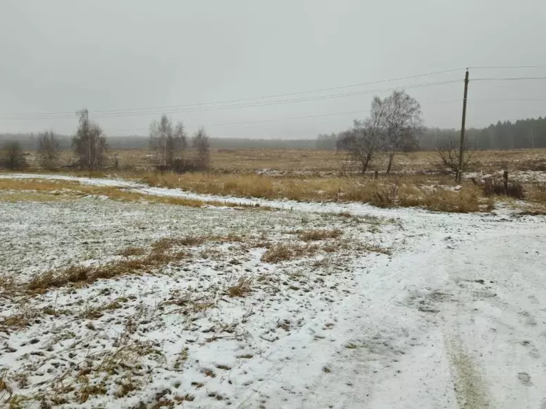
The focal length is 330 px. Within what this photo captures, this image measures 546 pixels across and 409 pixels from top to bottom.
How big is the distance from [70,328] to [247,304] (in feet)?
8.69

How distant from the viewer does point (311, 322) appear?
5156 millimetres

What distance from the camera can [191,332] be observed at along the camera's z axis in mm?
4510

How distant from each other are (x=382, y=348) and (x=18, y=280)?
6182 millimetres

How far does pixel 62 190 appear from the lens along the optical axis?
81.8 ft

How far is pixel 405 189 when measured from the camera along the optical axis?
21.5 m

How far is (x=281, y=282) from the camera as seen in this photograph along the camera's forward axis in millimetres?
6534

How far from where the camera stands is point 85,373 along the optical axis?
3.41 meters

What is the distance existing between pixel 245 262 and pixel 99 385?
14.9 ft

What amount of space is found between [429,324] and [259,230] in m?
6.97

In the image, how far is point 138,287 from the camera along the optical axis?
18.6ft

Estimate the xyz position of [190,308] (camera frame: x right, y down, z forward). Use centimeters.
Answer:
(-132, 166, 510)

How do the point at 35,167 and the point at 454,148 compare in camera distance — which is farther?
the point at 35,167

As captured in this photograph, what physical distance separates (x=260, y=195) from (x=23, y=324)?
21021mm

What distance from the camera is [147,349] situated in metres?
3.97

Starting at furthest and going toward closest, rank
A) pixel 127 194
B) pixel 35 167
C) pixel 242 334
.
pixel 35 167
pixel 127 194
pixel 242 334

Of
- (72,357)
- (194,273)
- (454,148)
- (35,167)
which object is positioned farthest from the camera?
(35,167)

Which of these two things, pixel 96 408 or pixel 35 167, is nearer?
pixel 96 408

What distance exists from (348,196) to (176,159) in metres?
36.7

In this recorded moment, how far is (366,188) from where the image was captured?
22.0 meters

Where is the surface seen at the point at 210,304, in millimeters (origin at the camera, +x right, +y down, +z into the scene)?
(-1039, 1645, 5268)

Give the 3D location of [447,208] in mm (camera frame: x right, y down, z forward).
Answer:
(9144, 209, 18071)

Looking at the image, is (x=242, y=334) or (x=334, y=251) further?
(x=334, y=251)
